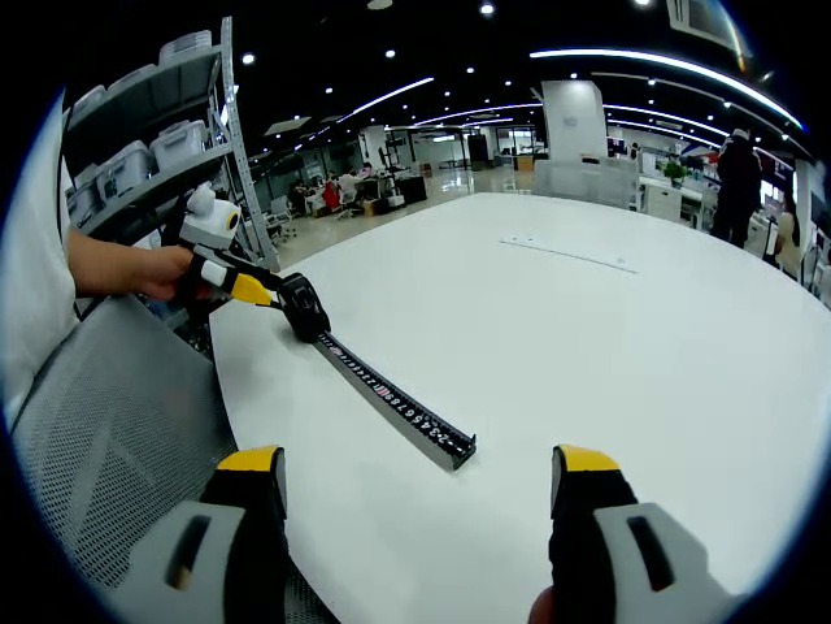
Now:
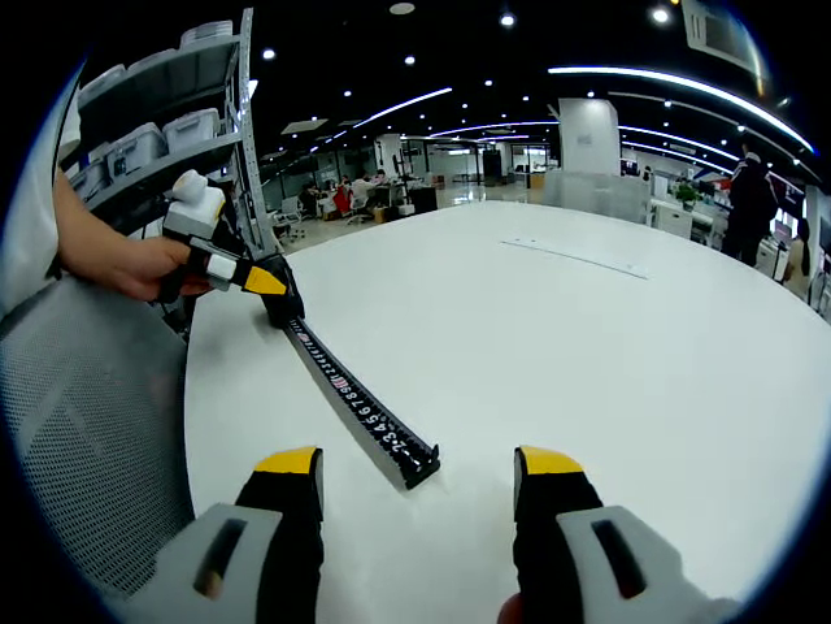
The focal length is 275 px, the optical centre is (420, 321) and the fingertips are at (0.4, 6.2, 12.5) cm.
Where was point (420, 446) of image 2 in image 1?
[460, 436]
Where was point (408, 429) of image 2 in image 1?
[448, 424]
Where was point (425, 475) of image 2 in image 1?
[466, 457]
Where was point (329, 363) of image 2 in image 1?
[367, 374]
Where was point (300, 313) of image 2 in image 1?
[327, 328]
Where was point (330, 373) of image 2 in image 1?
[372, 383]
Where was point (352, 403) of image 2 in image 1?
[398, 408]
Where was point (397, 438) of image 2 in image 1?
[441, 432]
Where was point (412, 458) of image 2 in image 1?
[455, 446]
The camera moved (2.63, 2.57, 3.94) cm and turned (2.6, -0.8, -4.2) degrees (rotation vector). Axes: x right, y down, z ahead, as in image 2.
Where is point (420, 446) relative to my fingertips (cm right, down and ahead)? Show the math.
Same point in image 1: (460, 436)
Lens distortion: too large to triangulate
Estimated depth ≈ 14.5 cm
Right of the camera ≈ 0.0 cm
Down from the camera ≈ 7.1 cm
Offset = (right, down, depth) − fingertips = (0.0, 7.1, 14.5) − (0.4, 6.2, 12.5) = (-0.4, 0.9, 2.0) cm
Would the fingertips close on that exact spot? no
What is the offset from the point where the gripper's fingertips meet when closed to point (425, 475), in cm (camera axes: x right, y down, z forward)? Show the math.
Same point in image 1: (466, 457)
Lens distortion: too large to triangulate
Estimated depth ≈ 13.8 cm
Right of the camera ≈ 0.2 cm
Down from the camera ≈ 8.7 cm
Offset = (right, down, depth) − fingertips = (0.2, 8.7, 13.8) − (0.4, 6.2, 12.5) = (-0.2, 2.5, 1.3) cm
Would the fingertips close on that exact spot? no
